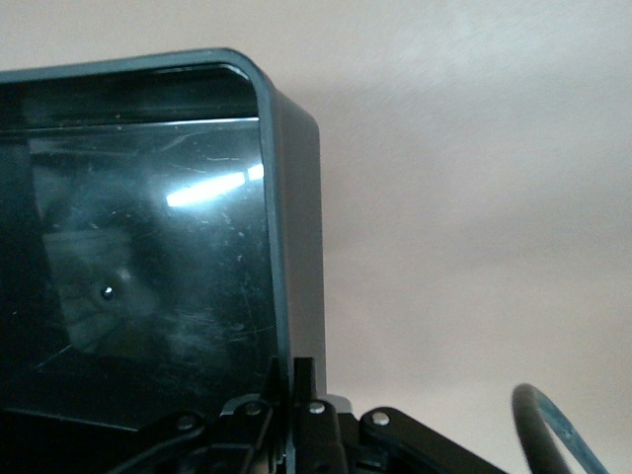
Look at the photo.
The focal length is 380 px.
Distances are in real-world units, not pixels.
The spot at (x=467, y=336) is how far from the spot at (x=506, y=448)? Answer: 12.2 cm
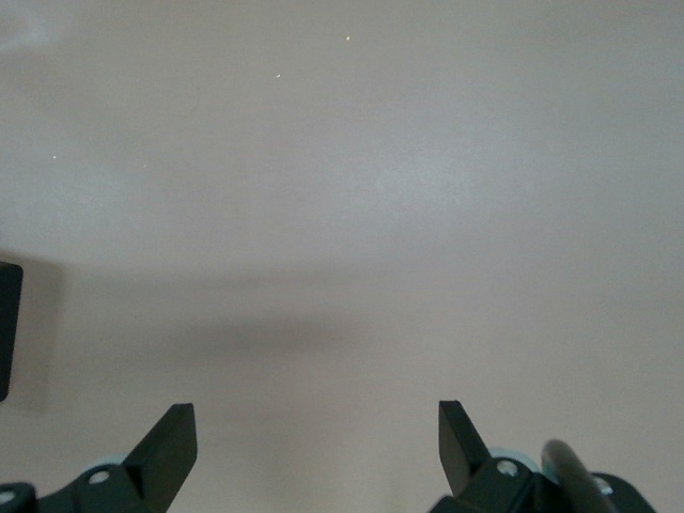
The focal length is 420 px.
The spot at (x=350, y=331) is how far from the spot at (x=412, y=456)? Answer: 22.6 cm
